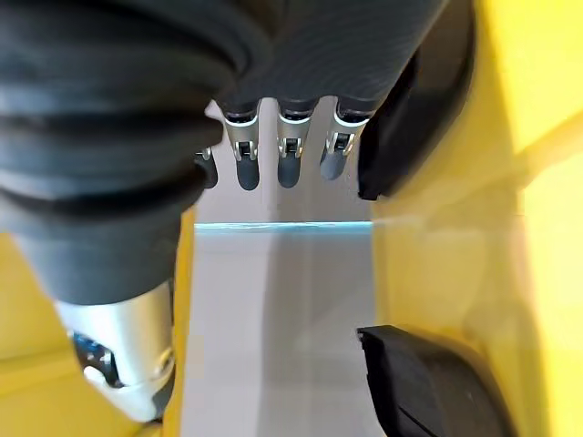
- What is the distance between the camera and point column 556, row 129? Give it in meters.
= 0.102
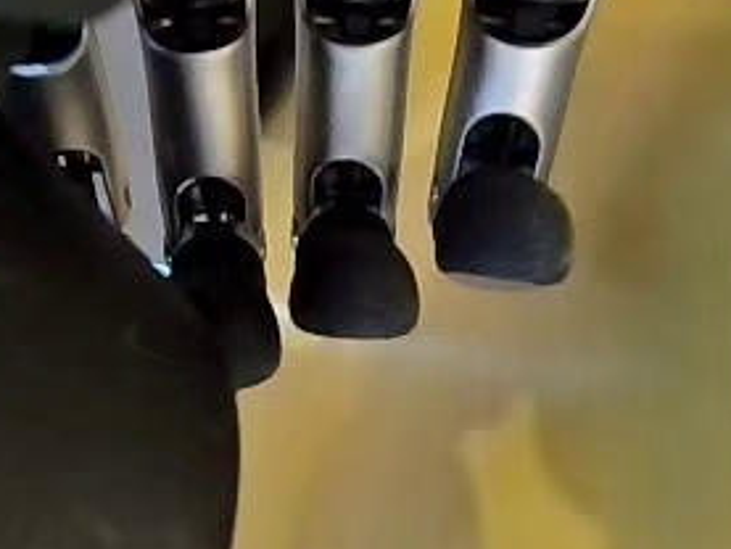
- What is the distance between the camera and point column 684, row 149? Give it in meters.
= 0.174
